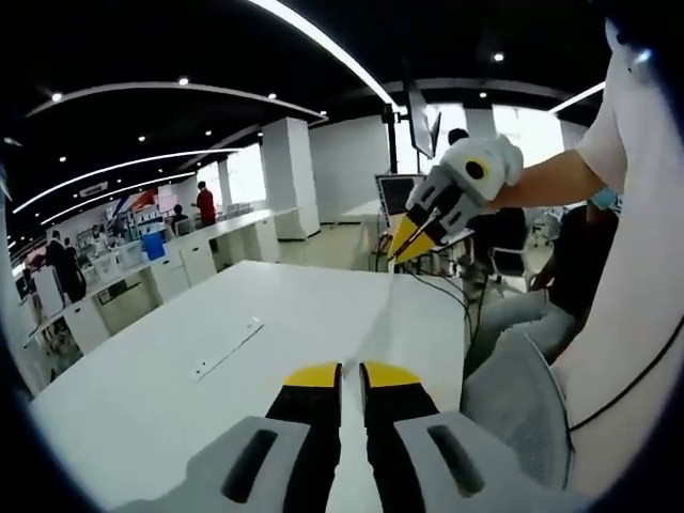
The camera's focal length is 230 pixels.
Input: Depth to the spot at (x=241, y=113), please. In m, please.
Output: 3.350 metres
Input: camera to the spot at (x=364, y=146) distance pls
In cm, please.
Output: 448.1 centimetres
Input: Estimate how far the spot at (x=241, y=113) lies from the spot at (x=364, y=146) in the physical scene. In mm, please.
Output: 2705 millimetres
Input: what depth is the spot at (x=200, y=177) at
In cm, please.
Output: 555.7 centimetres
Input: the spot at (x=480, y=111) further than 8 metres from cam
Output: No
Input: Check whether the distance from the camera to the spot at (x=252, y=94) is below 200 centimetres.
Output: No
